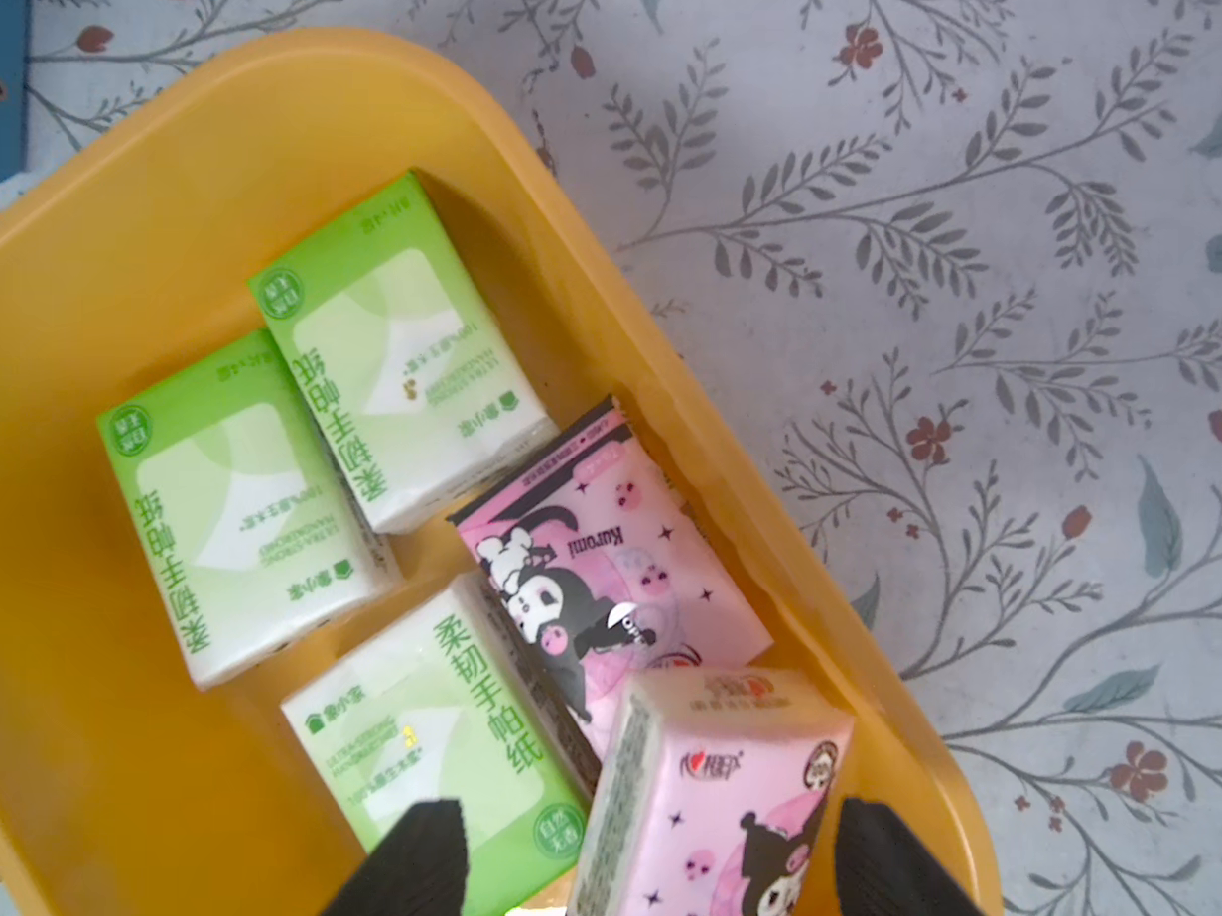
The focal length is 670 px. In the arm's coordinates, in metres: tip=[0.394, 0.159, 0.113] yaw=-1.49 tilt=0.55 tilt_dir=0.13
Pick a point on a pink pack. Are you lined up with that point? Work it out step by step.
Pink pack: at (692, 852)
Spot straight below the gripper: (656, 764)
Offset right in the picture ~ 0.007 m
Offset up in the picture ~ -0.020 m
Picture right, in the arm's axes = (cos(yaw), sin(yaw)) = (cos(-1.49), sin(-1.49)) = (0.081, -0.997)
Picture up, in the arm's axes = (-sin(yaw), cos(yaw)) = (0.997, 0.081)
Move = offset right * picture right + offset up * picture up = 0.007 * (0.081, -0.997) + (-0.020) * (0.997, 0.081) = (-0.019, -0.009) m
Goal = tip + move = (0.394, 0.159) + (-0.019, -0.009) = (0.375, 0.150) m
Length of the move = sqrt((-0.019)**2 + (-0.009)**2) = 0.021 m
Lined up (within 0.02 m)? 0.021 >= 0.02, so no
